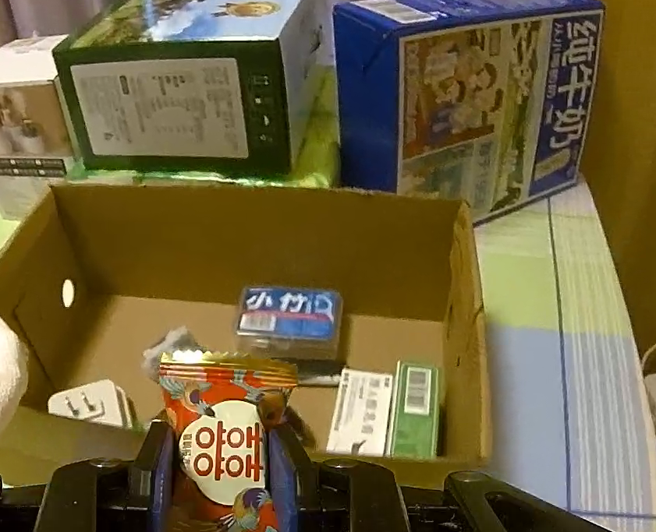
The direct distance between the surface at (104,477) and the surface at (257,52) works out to 38.3 cm.
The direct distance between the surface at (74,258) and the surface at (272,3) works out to 28.4 cm.
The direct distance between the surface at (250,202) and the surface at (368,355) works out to 15.3 cm.
